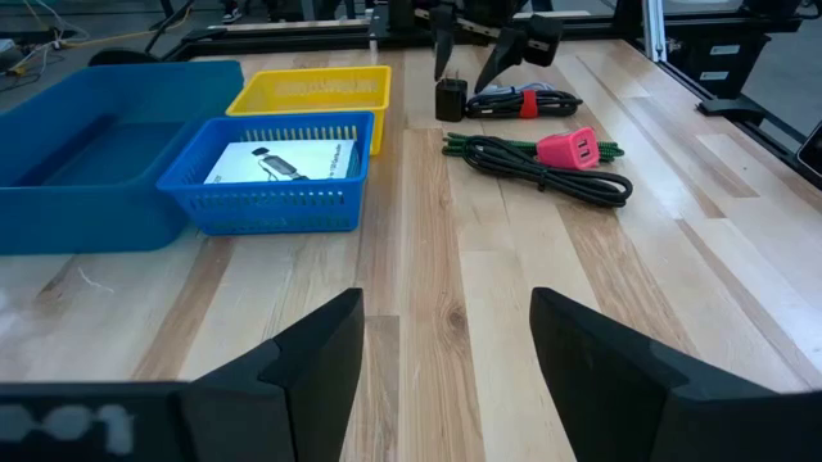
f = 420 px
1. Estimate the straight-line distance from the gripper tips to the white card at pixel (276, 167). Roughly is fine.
about 28 cm
